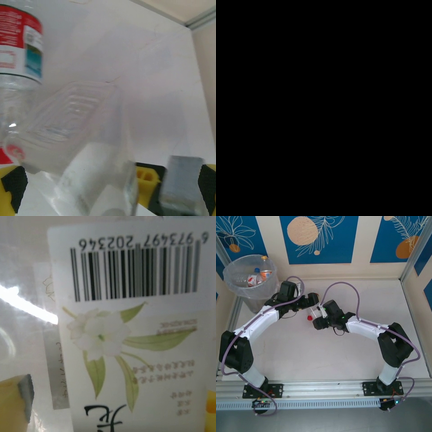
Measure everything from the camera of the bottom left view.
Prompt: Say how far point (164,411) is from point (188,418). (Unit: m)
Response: 0.013 m.

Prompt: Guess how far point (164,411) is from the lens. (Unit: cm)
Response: 5.3 cm.

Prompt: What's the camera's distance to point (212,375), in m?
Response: 0.177 m.

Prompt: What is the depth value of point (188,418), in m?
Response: 0.060 m.

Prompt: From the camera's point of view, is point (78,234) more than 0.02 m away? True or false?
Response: True.

